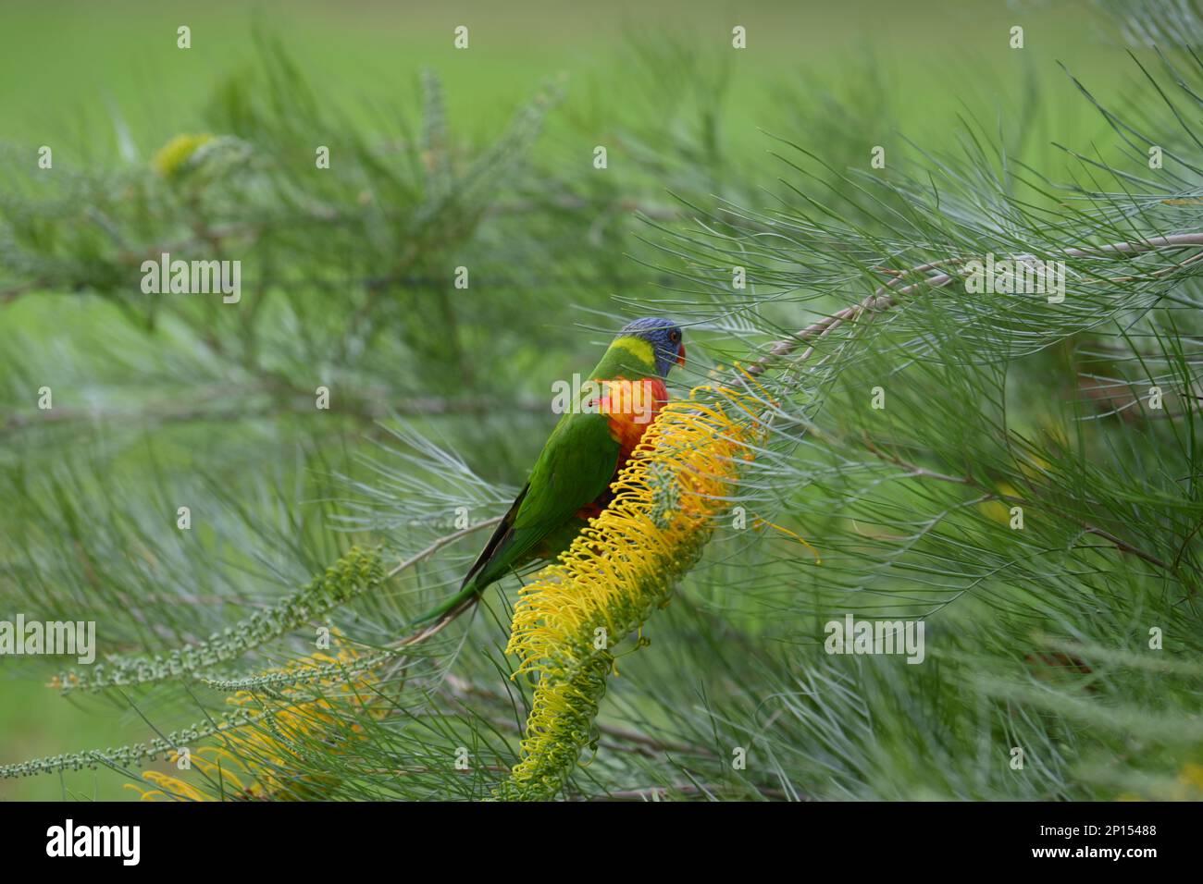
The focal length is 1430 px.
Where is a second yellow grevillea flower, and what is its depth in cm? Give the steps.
Location: (276, 737)
Edge pixels: (143, 800), (372, 675)
Size in pixels = √((372 - 143)² + (800 - 675)²) = 261 px
Physical size ≈ 17.1 cm
Depth = focal length × physical size / size in pixels = 1430 × 17.1 / 261 = 93.7 cm
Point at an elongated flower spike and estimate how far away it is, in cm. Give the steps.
Location: (621, 575)
Edge pixels: (494, 795), (725, 391)
Size in pixels = √((725 - 494)² + (795 - 391)²) = 465 px
Physical size ≈ 28.2 cm
Depth = focal length × physical size / size in pixels = 1430 × 28.2 / 465 = 86.7 cm
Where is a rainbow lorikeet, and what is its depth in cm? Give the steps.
Location: (580, 456)
Edge pixels: (426, 622), (674, 324)
Size in pixels = √((674 - 426)² + (622 - 324)²) = 388 px
Physical size ≈ 27.0 cm
Depth = focal length × physical size / size in pixels = 1430 × 27.0 / 388 = 99.5 cm
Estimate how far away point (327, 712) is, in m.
0.943
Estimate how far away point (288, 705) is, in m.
0.954
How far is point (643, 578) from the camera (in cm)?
86.5
